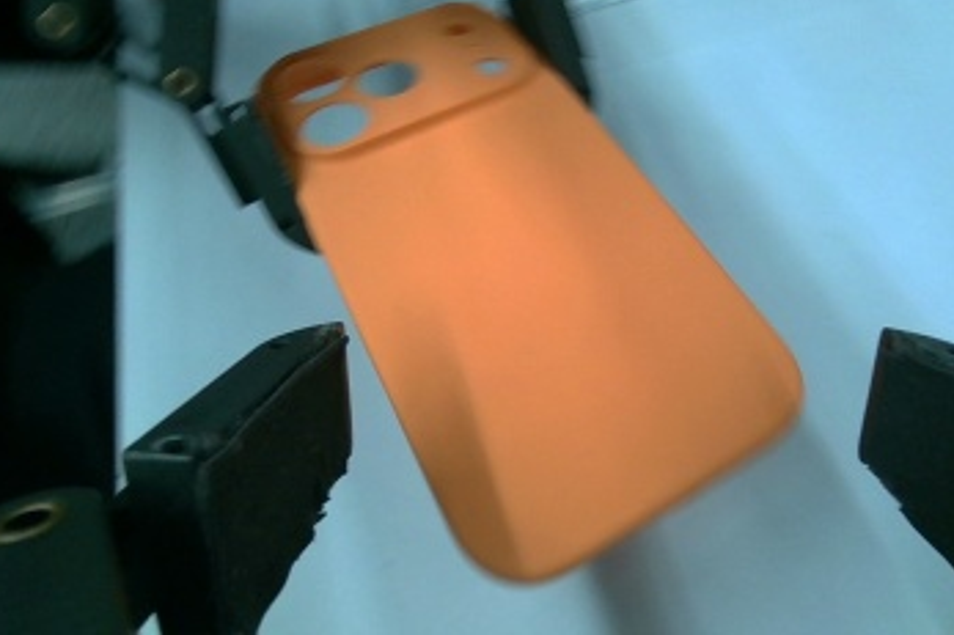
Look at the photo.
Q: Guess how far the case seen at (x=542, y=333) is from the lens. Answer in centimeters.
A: In camera coordinates, the case seen at (x=542, y=333) has a depth of 11.9 cm.
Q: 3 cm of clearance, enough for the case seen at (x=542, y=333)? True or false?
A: False
